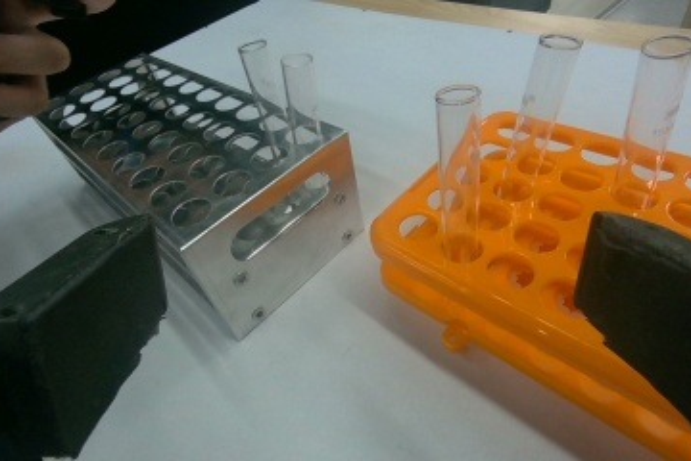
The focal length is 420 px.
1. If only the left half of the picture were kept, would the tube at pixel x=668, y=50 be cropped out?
yes
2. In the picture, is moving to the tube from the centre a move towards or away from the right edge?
towards
